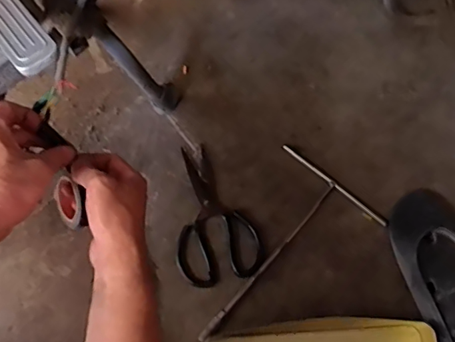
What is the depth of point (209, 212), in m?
0.716
